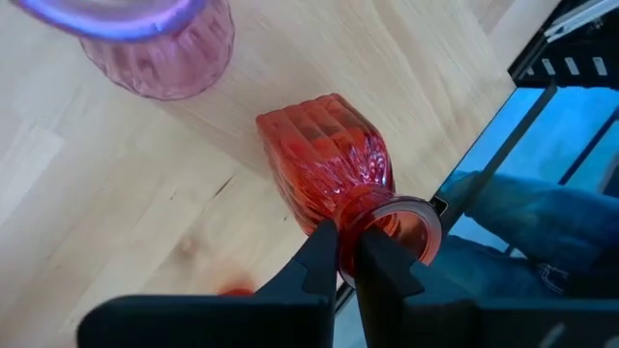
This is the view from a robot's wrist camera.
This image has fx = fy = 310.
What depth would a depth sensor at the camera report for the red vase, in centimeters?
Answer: 12.0
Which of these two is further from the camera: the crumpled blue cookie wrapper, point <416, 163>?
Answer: not found
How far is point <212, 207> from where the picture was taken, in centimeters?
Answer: 35.7
